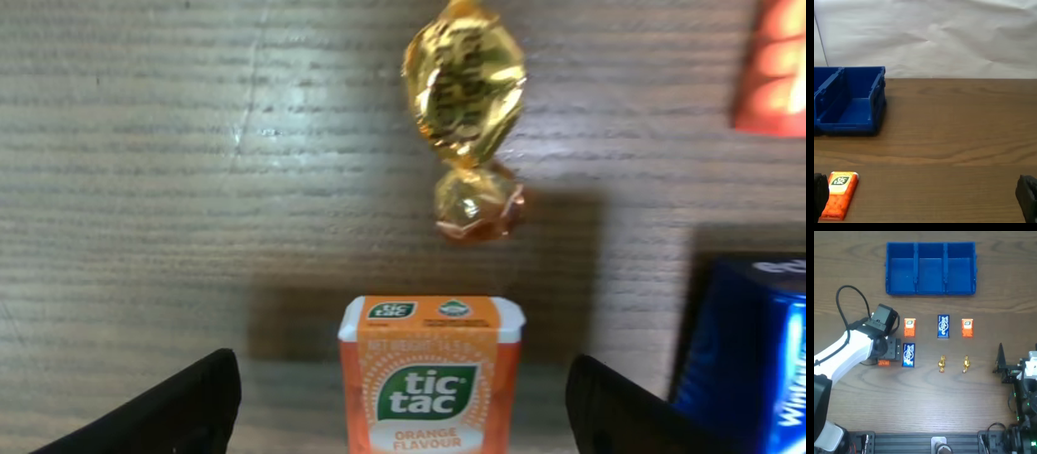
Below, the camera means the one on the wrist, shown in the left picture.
Measure the sideways offset of the orange mint box located at 430,376 from the jaws. In millimeters, please. Answer: Right: 8 mm.
